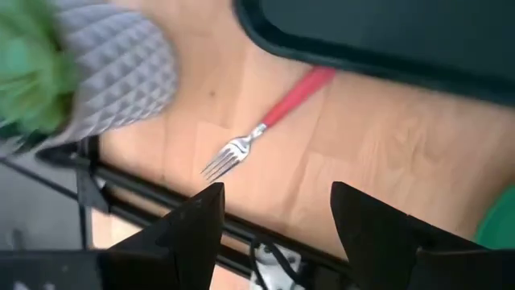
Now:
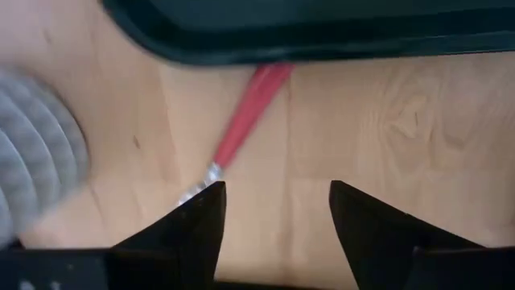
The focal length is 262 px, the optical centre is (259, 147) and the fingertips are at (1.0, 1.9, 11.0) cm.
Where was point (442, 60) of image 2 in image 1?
[436, 97]
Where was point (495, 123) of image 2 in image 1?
[461, 151]
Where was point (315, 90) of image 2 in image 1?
[346, 94]
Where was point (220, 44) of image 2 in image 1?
[296, 45]
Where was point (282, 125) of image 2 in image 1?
[317, 111]
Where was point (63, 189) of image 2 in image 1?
[147, 111]
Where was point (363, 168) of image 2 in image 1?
[362, 158]
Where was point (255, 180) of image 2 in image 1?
[284, 145]
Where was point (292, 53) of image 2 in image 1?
[342, 64]
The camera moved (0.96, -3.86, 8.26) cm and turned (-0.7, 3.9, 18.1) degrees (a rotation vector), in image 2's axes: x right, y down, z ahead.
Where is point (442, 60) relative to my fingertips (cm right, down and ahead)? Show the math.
Same point in image 1: (436, 97)
Lens distortion: small
With the camera's turn undone = (436, 97) rotated by (0.7, -3.9, -18.1) degrees = (388, 48)
Parallax in x = 388 - 442 = -54 px
Pixels from centre = 388 - 259 = 129 px
Depth = (focal length · move right - pixels from centre · move ahead) / parallax = (262 · 0.96 - 129 · 8.26) / (-54) = (251.52 - 1065.54) / (-54) = -814.02 / (-54) = 15.1 cm
Right of the camera ≈ 10.7 cm
Down from the camera ≈ -5.1 cm
Offset = (right, down, depth) - fingertips = (10.7, -5.1, 15.1) - (1.0, 1.9, 11.0) = (9.7, -7.0, 4.1) cm
If I closed now, would that point be between the fingertips? no
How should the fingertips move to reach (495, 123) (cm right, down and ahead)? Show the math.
Same point in image 1: (461, 151)
Lens distortion: small
With the camera's turn undone = (461, 151) rotated by (0.7, -3.9, -18.1) degrees = (426, 90)
Parallax in x = 426 - 495 = -69 px
Pixels from centre = 426 - 259 = 167 px
Depth = (focal length · move right - pixels from centre · move ahead) / parallax = (262 · 0.96 - 167 · 8.26) / (-69) = (251.52 - 1379.42) / (-69) = -1127.9 / (-69) = 16.3 cm
Right of the camera ≈ 14.9 cm
Down from the camera ≈ -1.5 cm
Offset = (right, down, depth) - fingertips = (14.9, -1.5, 16.3) - (1.0, 1.9, 11.0) = (13.9, -3.4, 5.3) cm
If I closed now, would that point be between the fingertips? no
